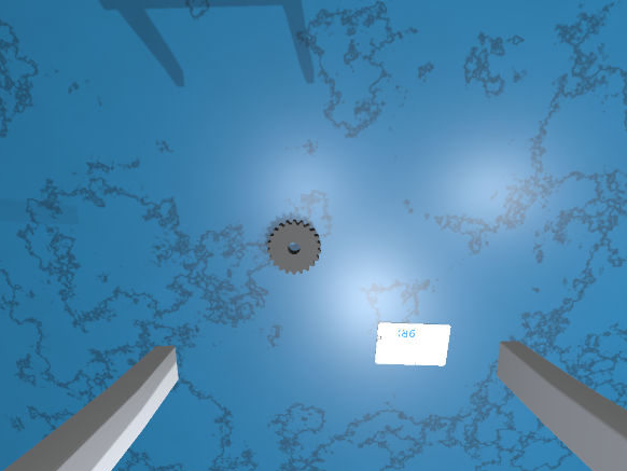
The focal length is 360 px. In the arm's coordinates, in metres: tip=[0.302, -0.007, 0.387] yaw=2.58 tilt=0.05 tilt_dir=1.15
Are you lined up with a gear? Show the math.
Gear: at (289, 255)
Where the gripper would land: (317, 223)
Error right in the image ~ -0.032 m
Error up in the image ~ -0.032 m
Image right, in the arm's axes = (cos(yaw), sin(yaw)) = (cos(2.58), sin(2.58)) = (-0.846, 0.533)
Image up, in the arm's axes = (-sin(yaw), cos(yaw)) = (-0.533, -0.846)
Move = error right * image right + error up * image up = -0.032 * (-0.846, 0.533) + (-0.032) * (-0.533, -0.846) = (0.044, 0.010) m
Target = tip + move = (0.302, -0.007) + (0.044, 0.010) = (0.346, 0.003) m
Distance to move = sqrt(0.044**2 + 0.010**2) = 0.045 m
Lined up (within 0.02 m)? 0.045 >= 0.02, so no
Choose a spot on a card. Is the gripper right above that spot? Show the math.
Card: at (412, 344)
Where the gripper would land: (317, 223)
Error right in the image ~ 0.111 m
Error up in the image ~ -0.149 m
Image right, in the arm's axes = (cos(yaw), sin(yaw)) = (cos(2.58), sin(2.58)) = (-0.846, 0.533)
Image up, in the arm's axes = (-sin(yaw), cos(yaw)) = (-0.533, -0.846)
Move = error right * image right + error up * image up = 0.111 * (-0.846, 0.533) + (-0.149) * (-0.533, -0.846) = (-0.014, 0.185) m
Target = tip + move = (0.302, -0.007) + (-0.014, 0.185) = (0.288, 0.178) m
Distance to move = sqrt((-0.014)**2 + 0.185**2) = 0.186 m
Lined up (within 0.02 m)? 0.186 >= 0.02, so no
